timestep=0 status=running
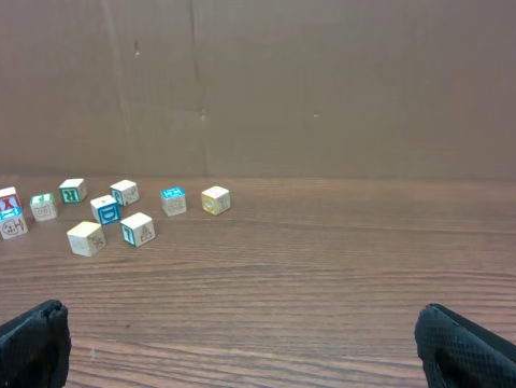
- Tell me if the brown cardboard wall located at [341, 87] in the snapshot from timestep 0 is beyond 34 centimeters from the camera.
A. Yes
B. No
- A. Yes
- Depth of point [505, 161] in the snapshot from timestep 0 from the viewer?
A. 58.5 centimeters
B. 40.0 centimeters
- A. 58.5 centimeters
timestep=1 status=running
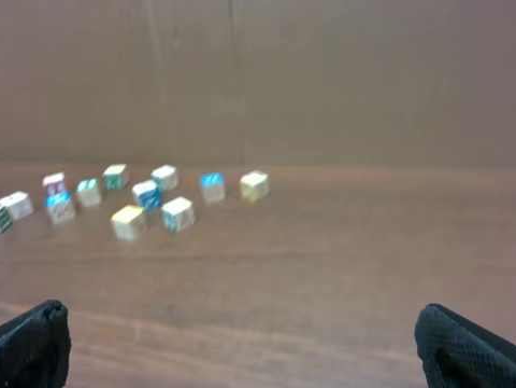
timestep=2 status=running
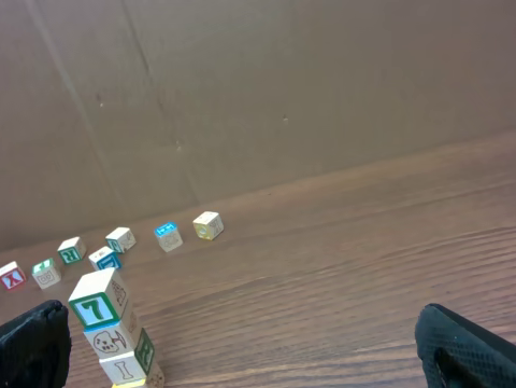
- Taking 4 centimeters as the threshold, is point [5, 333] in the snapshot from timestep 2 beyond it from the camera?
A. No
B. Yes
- B. Yes
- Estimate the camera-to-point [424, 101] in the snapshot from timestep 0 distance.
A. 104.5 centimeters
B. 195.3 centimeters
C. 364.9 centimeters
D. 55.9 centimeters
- D. 55.9 centimeters
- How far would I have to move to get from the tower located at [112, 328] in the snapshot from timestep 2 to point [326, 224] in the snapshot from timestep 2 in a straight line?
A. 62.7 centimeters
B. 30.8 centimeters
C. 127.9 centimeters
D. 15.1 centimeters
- B. 30.8 centimeters
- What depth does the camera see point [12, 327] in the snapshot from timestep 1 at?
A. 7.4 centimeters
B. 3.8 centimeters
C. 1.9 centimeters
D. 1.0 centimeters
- A. 7.4 centimeters
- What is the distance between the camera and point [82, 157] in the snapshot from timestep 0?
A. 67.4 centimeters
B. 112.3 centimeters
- A. 67.4 centimeters
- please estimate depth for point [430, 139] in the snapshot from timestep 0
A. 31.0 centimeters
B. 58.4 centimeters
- B. 58.4 centimeters
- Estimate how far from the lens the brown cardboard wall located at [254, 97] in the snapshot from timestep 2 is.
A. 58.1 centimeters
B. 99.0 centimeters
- A. 58.1 centimeters
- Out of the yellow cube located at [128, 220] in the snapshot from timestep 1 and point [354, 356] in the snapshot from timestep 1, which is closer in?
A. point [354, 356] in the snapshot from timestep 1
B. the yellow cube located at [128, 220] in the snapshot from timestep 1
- A. point [354, 356] in the snapshot from timestep 1
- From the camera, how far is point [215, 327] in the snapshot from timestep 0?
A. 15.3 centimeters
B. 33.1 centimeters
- B. 33.1 centimeters
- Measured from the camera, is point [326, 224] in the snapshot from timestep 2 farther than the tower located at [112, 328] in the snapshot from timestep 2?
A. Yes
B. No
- A. Yes
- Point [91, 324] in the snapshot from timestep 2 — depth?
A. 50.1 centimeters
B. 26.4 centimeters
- B. 26.4 centimeters
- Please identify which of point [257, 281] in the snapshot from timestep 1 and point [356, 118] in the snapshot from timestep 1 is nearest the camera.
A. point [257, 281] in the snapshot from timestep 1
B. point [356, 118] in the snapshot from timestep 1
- A. point [257, 281] in the snapshot from timestep 1
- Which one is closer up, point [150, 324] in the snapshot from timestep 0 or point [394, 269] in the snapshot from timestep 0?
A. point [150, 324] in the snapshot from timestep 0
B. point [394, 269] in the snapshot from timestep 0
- A. point [150, 324] in the snapshot from timestep 0
